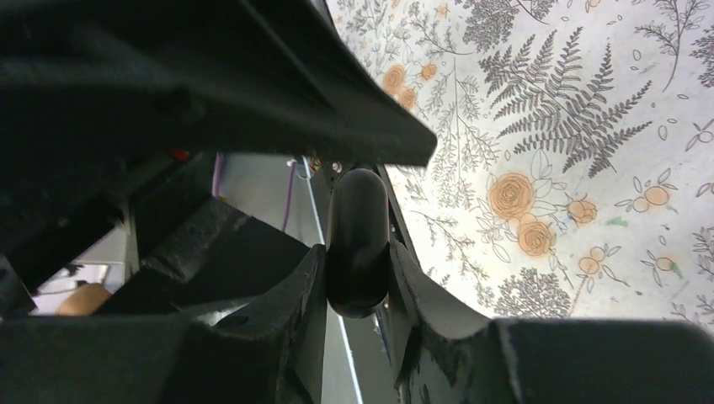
1. Which is nearer to us in this shot, pixel (x=186, y=93) or pixel (x=162, y=385)? Tell me briefly.
Looks like pixel (x=162, y=385).
2. Work out how far pixel (x=155, y=101) is from the camera's viewpoint. Answer in a sentence.
It's roughly 7.0 cm from the lens.
3. Which has the lower depth value, pixel (x=578, y=176) or pixel (x=432, y=93)? Answer in a sentence.
I'd say pixel (x=578, y=176).
